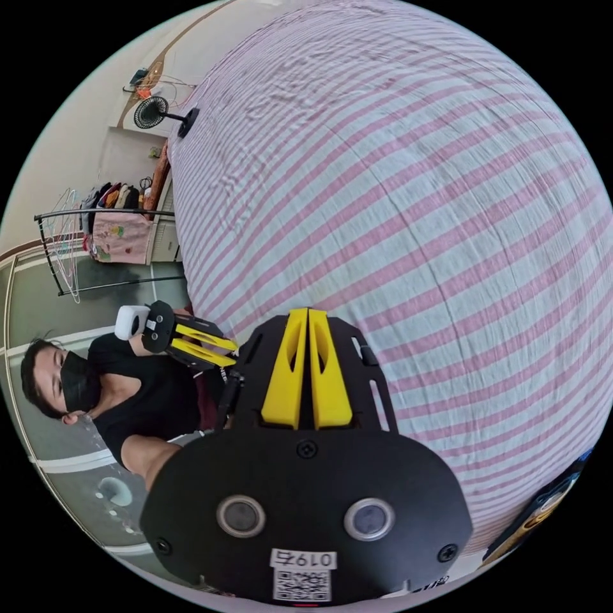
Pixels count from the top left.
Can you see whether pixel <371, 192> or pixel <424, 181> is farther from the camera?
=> pixel <371, 192>
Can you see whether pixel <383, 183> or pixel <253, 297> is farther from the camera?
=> pixel <253, 297>
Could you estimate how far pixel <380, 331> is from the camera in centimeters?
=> ~18.5 cm
